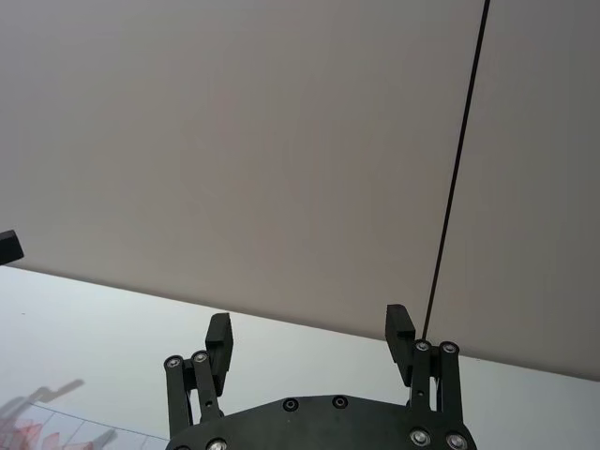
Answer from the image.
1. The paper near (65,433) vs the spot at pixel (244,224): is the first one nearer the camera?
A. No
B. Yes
B
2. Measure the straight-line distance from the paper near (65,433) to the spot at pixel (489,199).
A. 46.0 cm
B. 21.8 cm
A
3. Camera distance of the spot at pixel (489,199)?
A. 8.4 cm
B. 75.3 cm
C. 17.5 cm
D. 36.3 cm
D
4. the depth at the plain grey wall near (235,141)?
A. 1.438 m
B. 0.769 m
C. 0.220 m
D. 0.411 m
D
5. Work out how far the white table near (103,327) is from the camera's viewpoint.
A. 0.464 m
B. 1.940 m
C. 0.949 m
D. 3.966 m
A
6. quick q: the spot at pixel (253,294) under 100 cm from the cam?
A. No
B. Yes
B
